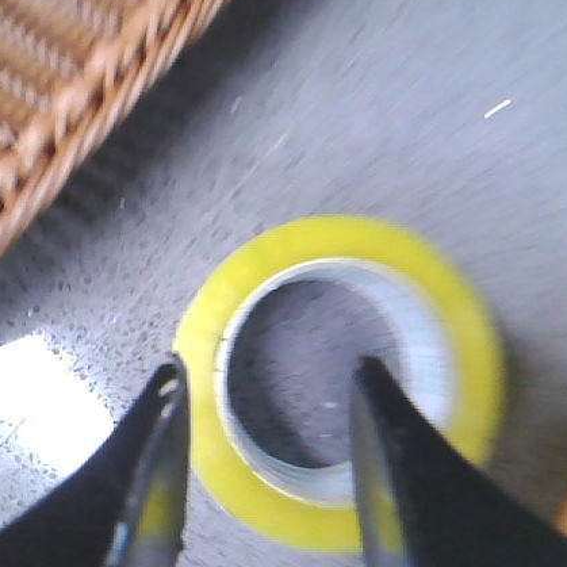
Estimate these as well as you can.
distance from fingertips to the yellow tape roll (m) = 0.119
